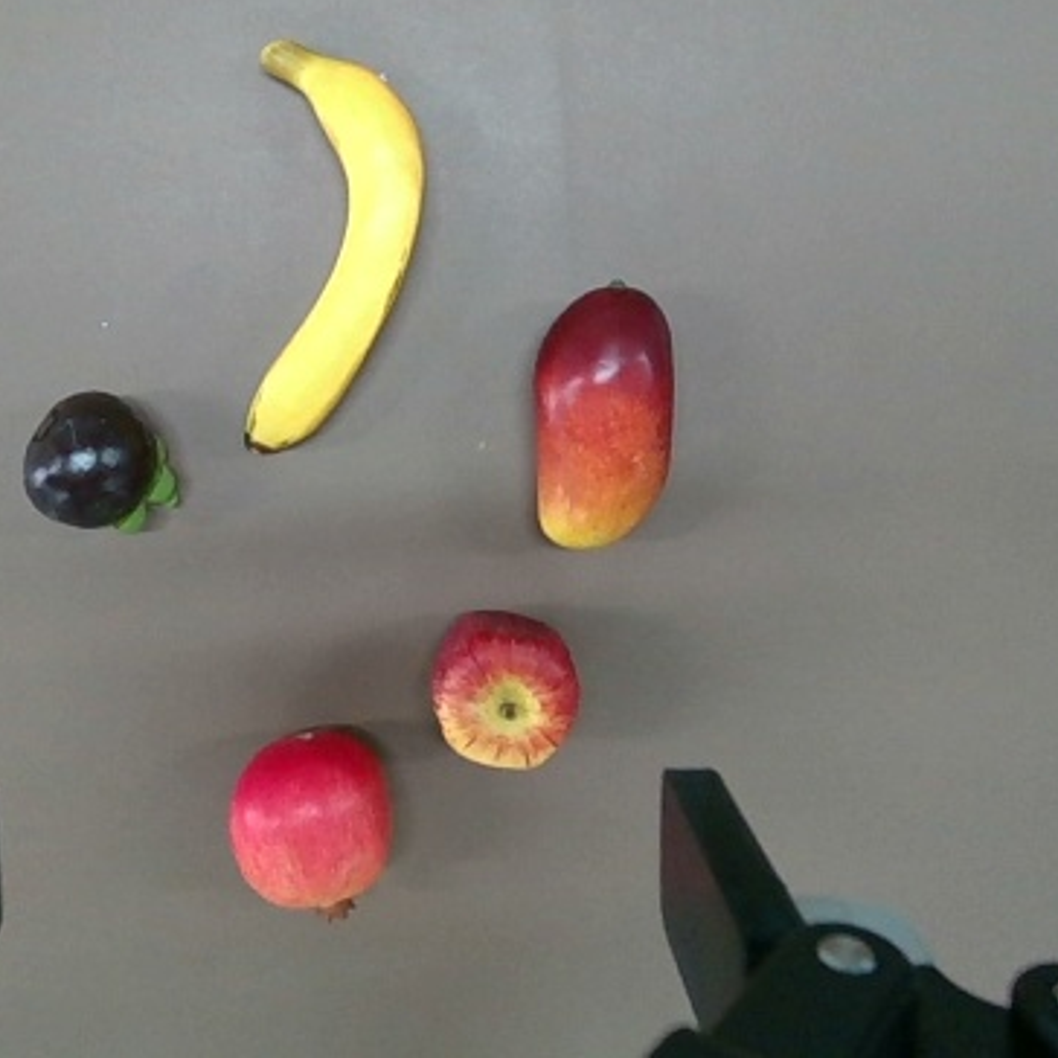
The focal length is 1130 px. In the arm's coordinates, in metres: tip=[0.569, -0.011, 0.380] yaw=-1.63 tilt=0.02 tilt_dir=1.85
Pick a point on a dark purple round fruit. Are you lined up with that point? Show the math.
Dark purple round fruit: at (88, 460)
Going straight down, the gripper lands at: (405, 424)
Offset right in the picture ~ -0.138 m
Offset up in the picture ~ -0.005 m
Picture right, in the arm's axes = (cos(yaw), sin(yaw)) = (cos(-1.63), sin(-1.63)) = (-0.059, -0.998)
Picture up, in the arm's axes = (-sin(yaw), cos(yaw)) = (0.998, -0.059)
Move = offset right * picture right + offset up * picture up = -0.138 * (-0.059, -0.998) + (-0.005) * (0.998, -0.059) = (0.003, 0.138) m
New position = tip + move = (0.569, -0.011) + (0.003, 0.138) = (0.572, 0.127) m
Distance to move = sqrt(0.003**2 + 0.138**2) = 0.138 m
Lined up (within 0.02 m)? 0.138 >= 0.02, so no
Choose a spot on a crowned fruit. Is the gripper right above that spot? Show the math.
Crowned fruit: at (309, 815)
Going straight down, the gripper lands at: (405, 424)
Offset right in the picture ~ -0.045 m
Offset up in the picture ~ -0.166 m
Picture right, in the arm's axes = (cos(yaw), sin(yaw)) = (cos(-1.63), sin(-1.63)) = (-0.059, -0.998)
Picture up, in the arm's axes = (-sin(yaw), cos(yaw)) = (0.998, -0.059)
Move = offset right * picture right + offset up * picture up = -0.045 * (-0.059, -0.998) + (-0.166) * (0.998, -0.059) = (-0.163, 0.055) m
New position = tip + move = (0.569, -0.011) + (-0.163, 0.055) = (0.406, 0.044) m
Distance to move = sqrt((-0.163)**2 + 0.055**2) = 0.172 m
Lined up (within 0.02 m)? 0.172 >= 0.02, so no
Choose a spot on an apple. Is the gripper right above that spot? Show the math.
Apple: at (504, 687)
Going straight down, the gripper lands at: (405, 424)
Offset right in the picture ~ 0.043 m
Offset up in the picture ~ -0.110 m
Picture right, in the arm's axes = (cos(yaw), sin(yaw)) = (cos(-1.63), sin(-1.63)) = (-0.059, -0.998)
Picture up, in the arm's axes = (-sin(yaw), cos(yaw)) = (0.998, -0.059)
Move = offset right * picture right + offset up * picture up = 0.043 * (-0.059, -0.998) + (-0.110) * (0.998, -0.059) = (-0.112, -0.036) m
New position = tip + move = (0.569, -0.011) + (-0.112, -0.036) = (0.457, -0.047) m
Distance to move = sqrt((-0.112)**2 + (-0.036)**2) = 0.118 m
Lined up (within 0.02 m)? 0.118 >= 0.02, so no
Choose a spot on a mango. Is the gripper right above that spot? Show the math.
Mango: at (603, 420)
Going straight down, the gripper lands at: (405, 424)
Offset right in the picture ~ 0.088 m
Offset up in the picture ~ 0.008 m
Picture right, in the arm's axes = (cos(yaw), sin(yaw)) = (cos(-1.63), sin(-1.63)) = (-0.059, -0.998)
Picture up, in the arm's axes = (-sin(yaw), cos(yaw)) = (0.998, -0.059)
Move = offset right * picture right + offset up * picture up = 0.088 * (-0.059, -0.998) + 0.008 * (0.998, -0.059) = (0.003, -0.088) m
New position = tip + move = (0.569, -0.011) + (0.003, -0.088) = (0.572, -0.099) m
Distance to move = sqrt(0.003**2 + (-0.088)**2) = 0.088 m
Lined up (within 0.02 m)? 0.088 >= 0.02, so no
